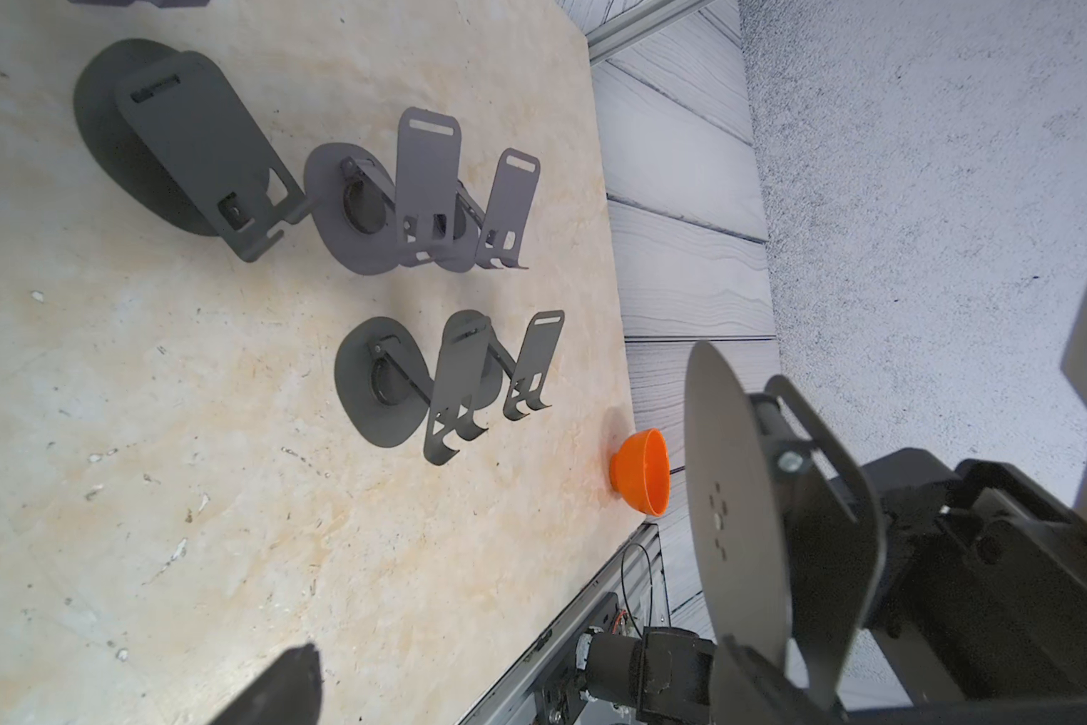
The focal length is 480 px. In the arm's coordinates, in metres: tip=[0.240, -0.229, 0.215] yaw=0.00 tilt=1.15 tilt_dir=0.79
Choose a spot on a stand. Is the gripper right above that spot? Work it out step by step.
Stand: at (735, 514)
Going straight down, the gripper lands at: (107, 584)
Error right in the image ≈ 0.036 m
Error up in the image ≈ 0.027 m
Image right, in the arm's axes = (cos(yaw), sin(yaw)) = (cos(0.00), sin(0.00)) = (1.000, 0.000)
Image up, in the arm's axes = (-sin(yaw), cos(yaw)) = (0.000, 1.000)
Move = error right × image right + error up × image up = 0.036 × (1.000, 0.000) + 0.027 × (0.000, 1.000) = (0.036, 0.027) m
New position = tip + move = (0.240, -0.229) + (0.036, 0.027) = (0.276, -0.202) m
Length of the move = √(0.036² + 0.027²) = 0.045 m
Lined up (within 0.02 m)? 0.045 ≥ 0.02, so no
